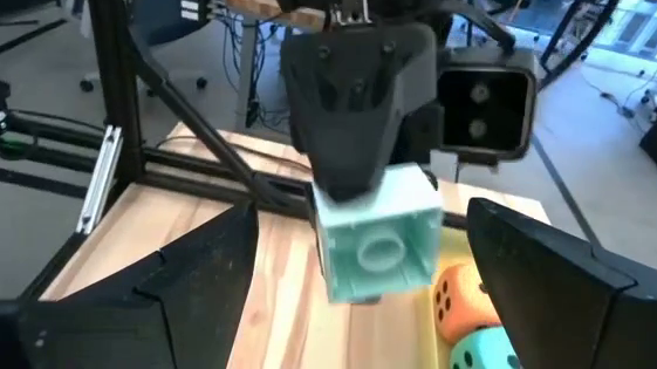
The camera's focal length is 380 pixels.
Question: If motion from the pale teal building block at <380, 229>'s position to the blue block at <484, 352>'s position continued one more equal step, would it end up to the right or left of the blue block at <484, 352>? Return JSON.
Answer: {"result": "right"}

Question: To make space for a caption beside the blue block at <484, 352>, away from the pale teal building block at <380, 229>, should the image be padded on the left or right edge? Return JSON.
Answer: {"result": "right"}

Question: Cutting a taut straight cable from the camera to each object, which object, the blue block at <484, 352> or the pale teal building block at <380, 229>, gets the shorter cable? Return JSON.
Answer: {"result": "the pale teal building block"}

Question: A robot reported the pale teal building block at <380, 229> as the more distant object compared with the blue block at <484, 352>. Was that report accurate? Return JSON.
Answer: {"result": "no"}

